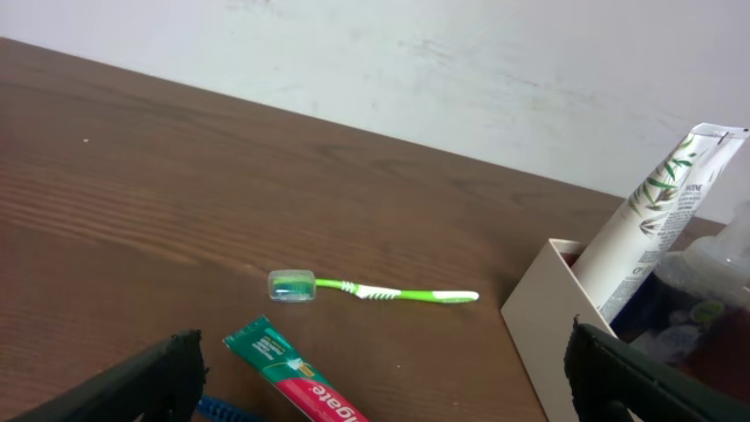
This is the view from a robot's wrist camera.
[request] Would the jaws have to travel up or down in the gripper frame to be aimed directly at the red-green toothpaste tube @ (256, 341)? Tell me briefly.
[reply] Shift down.
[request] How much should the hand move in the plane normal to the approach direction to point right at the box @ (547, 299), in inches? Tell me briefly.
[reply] Move the gripper 5.2 inches right and 4.7 inches down.
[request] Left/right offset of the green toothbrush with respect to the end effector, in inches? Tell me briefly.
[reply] 2.7 inches left or so.
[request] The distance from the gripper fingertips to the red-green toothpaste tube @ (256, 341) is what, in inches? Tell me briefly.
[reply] Around 7.5 inches to the red-green toothpaste tube.
